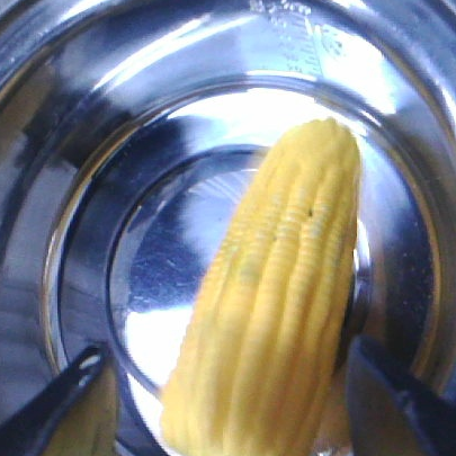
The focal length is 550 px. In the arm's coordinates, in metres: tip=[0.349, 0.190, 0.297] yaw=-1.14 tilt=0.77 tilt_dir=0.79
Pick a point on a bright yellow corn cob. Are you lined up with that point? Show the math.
Bright yellow corn cob: at (247, 389)
Spot straight below the gripper: (299, 393)
Offset right in the image ≈ -0.014 m
Offset up in the image ≈ 0.002 m
Image right, in the arm's axes = (cos(yaw), sin(yaw)) = (cos(-1.14), sin(-1.14)) = (0.418, -0.909)
Image up, in the arm's axes = (-sin(yaw), cos(yaw)) = (0.909, 0.418)
Move = offset right * image right + offset up * image up = -0.014 * (0.418, -0.909) + 0.002 * (0.909, 0.418) = (-0.004, 0.014) m
Target = tip + move = (0.349, 0.190) + (-0.004, 0.014) = (0.345, 0.204) m
Distance to move = sqrt((-0.004)^2 + 0.014^2) = 0.015 m
Lined up (within 0.02 m)? 0.015 < 0.02, so yes
